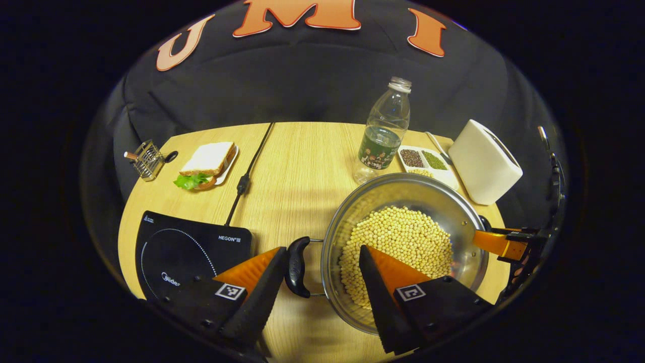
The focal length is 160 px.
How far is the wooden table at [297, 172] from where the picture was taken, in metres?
~0.322 m.
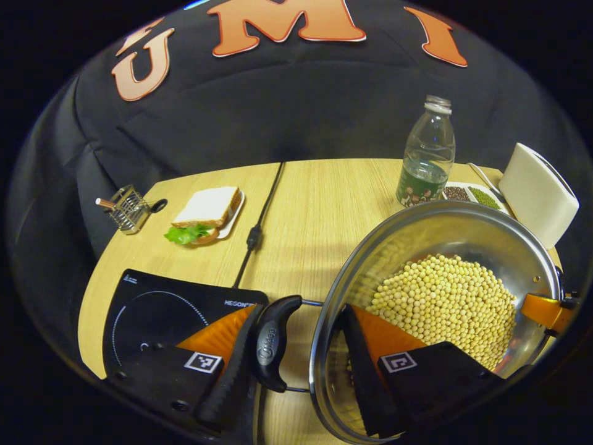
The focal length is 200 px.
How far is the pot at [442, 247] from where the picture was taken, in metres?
~0.167 m.
